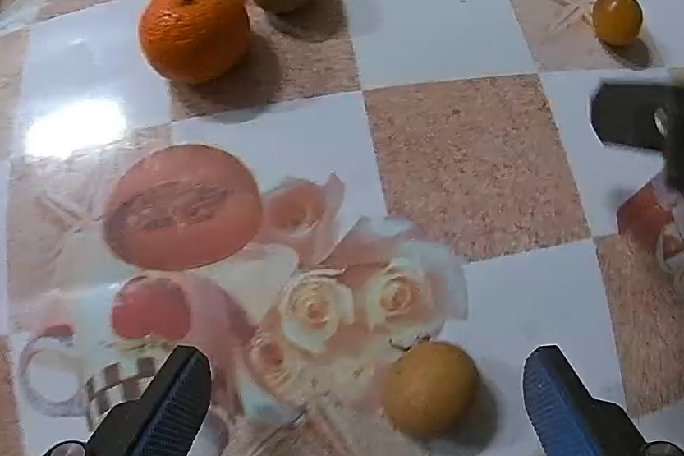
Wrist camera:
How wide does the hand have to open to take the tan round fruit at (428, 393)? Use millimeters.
27
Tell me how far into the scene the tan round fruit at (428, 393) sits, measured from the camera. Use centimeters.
12.0
